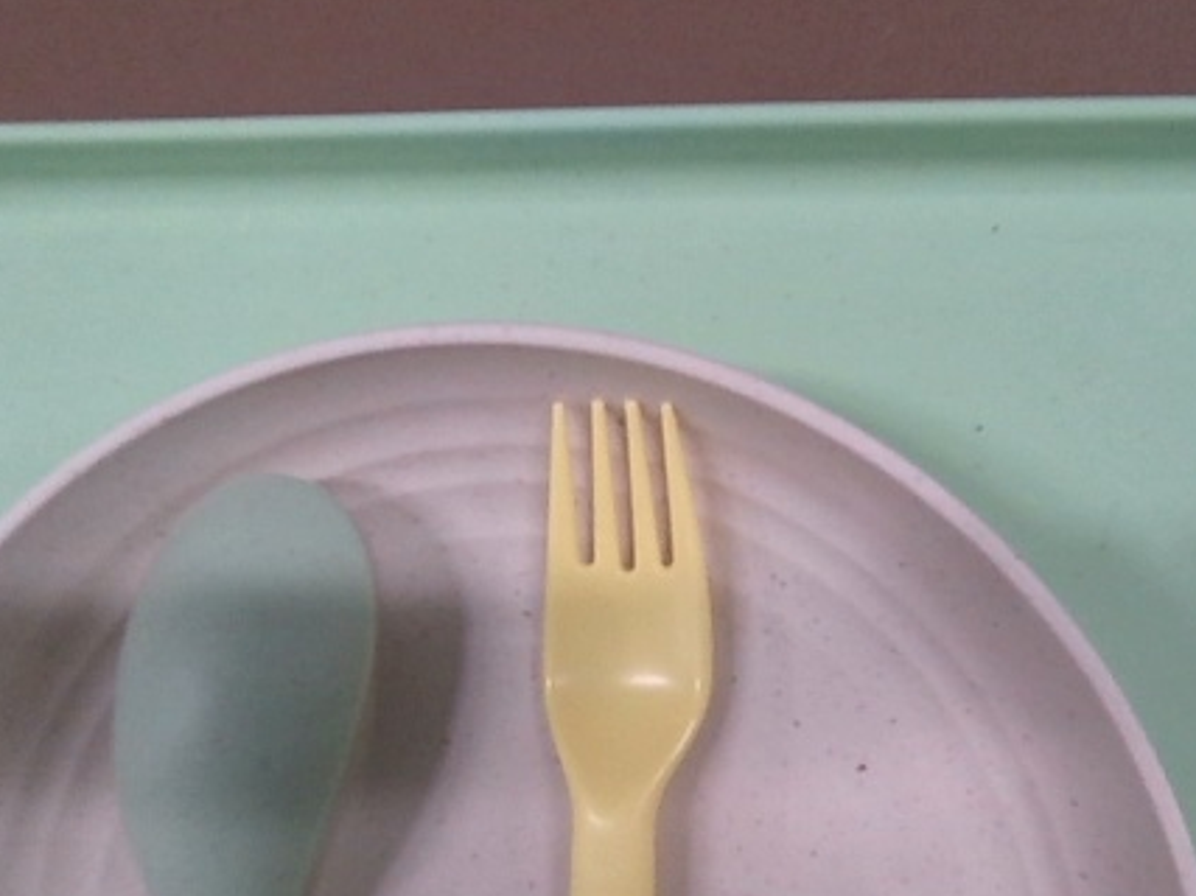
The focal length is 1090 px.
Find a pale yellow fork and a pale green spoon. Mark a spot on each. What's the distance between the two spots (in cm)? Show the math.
Pale yellow fork: at (626, 673), depth: about 15.5 cm
Pale green spoon: at (239, 693), depth: about 14.8 cm
Offset across the image: about 5.3 cm
Depth offset = 15.5 - 14.8 = 0.7 cm
Distance = sqrt(offset across the image^2 + depth offset^2) = sqrt(5.3^2 + 0.7^2) = 5.3 cm
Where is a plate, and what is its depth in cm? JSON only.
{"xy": [967, 777], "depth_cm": 16.1}
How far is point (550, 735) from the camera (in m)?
0.166
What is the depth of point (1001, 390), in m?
0.163
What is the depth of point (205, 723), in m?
0.148
